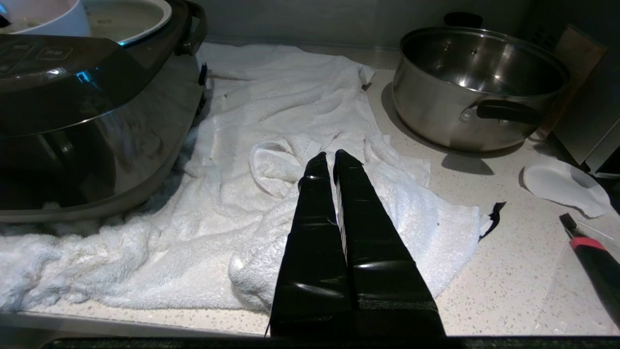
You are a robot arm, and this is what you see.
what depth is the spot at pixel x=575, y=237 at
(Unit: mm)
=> ~393 mm.
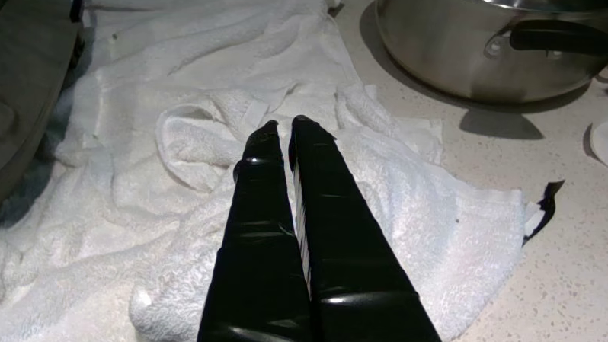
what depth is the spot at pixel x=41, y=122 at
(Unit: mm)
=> ~362 mm.
